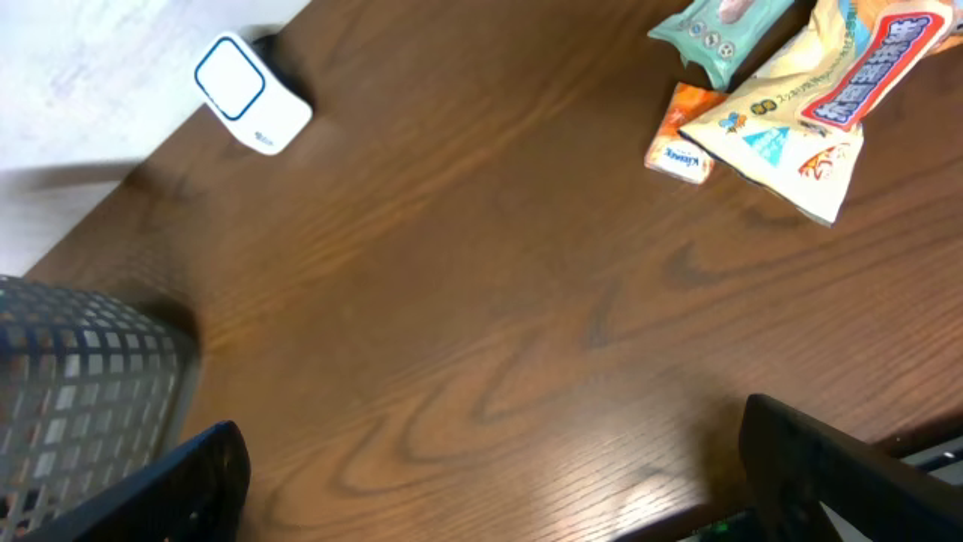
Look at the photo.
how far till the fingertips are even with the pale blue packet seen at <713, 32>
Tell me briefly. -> Around 381 millimetres to go.
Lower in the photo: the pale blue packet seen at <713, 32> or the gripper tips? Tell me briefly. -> The gripper tips are lower in the photo.
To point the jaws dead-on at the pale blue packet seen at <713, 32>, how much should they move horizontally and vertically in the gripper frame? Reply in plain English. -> 196 millimetres to the right and 83 millimetres up, then it's aligned.
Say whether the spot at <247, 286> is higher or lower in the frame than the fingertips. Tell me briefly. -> In the frame, the spot at <247, 286> appears higher than the fingertips.
